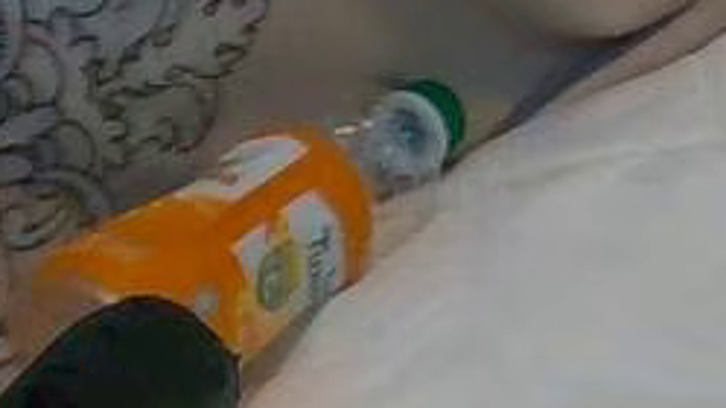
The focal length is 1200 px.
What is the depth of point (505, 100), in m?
0.414
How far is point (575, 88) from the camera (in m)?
0.436
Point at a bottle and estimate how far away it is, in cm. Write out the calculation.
Pixel: (263, 237)
Edge pixels: (209, 175), (293, 325)
Span in the image = sqrt((293 - 209)**2 + (325 - 175)**2) = 172 px
True span ~ 4.6 cm
Depth = focal length * true span / span in the image = 1200 * 4.6 / 172 = 32.1 cm
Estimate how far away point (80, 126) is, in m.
0.301
